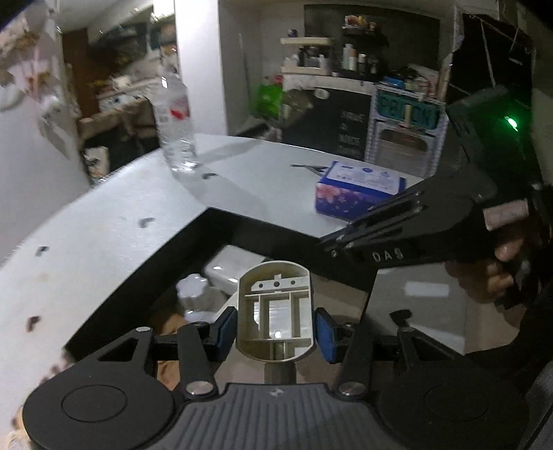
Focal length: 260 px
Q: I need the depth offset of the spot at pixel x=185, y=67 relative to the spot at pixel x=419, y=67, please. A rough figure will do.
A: About 0.41 m
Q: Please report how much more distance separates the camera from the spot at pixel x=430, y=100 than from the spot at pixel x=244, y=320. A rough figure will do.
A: About 0.83 m
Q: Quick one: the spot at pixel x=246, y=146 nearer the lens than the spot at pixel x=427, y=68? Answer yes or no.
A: Yes
